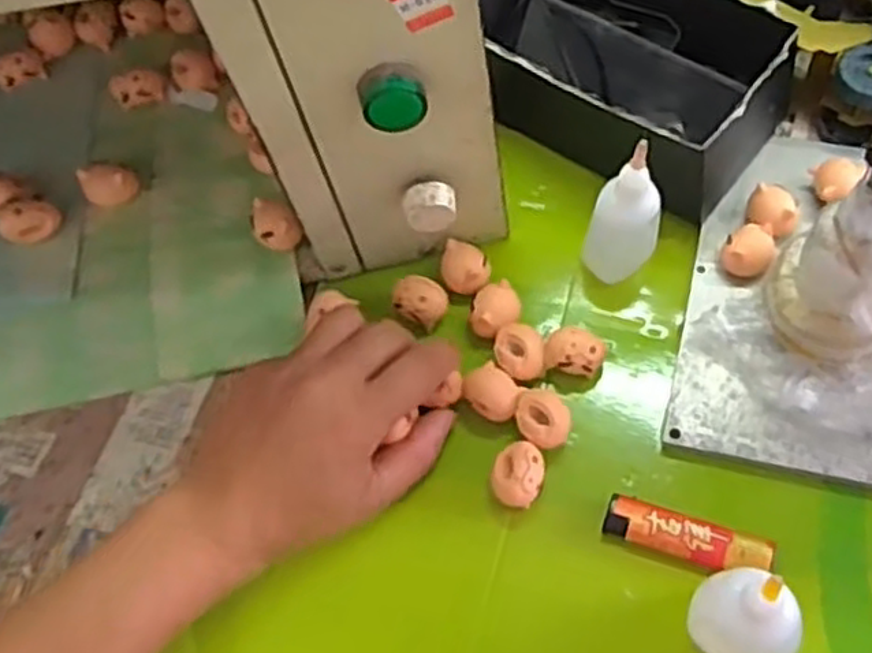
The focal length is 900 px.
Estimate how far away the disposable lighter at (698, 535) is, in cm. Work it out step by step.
Edge pixels: (605, 514), (772, 568)
Real span ≈ 8.3 cm
Span in pixels = √((772 - 605)² + (568 - 514)²) = 176 px
Distance from the camera = focal length · real span / span in pixels = 900 · 8.3 / 176 = 42.4 cm
